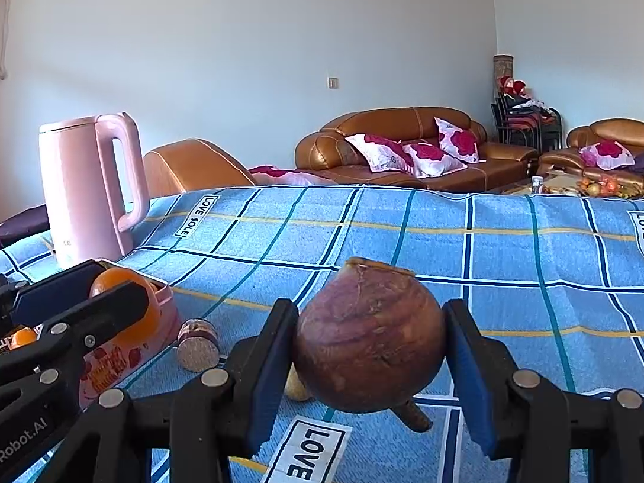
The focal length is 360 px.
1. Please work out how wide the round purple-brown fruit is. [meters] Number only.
0.043
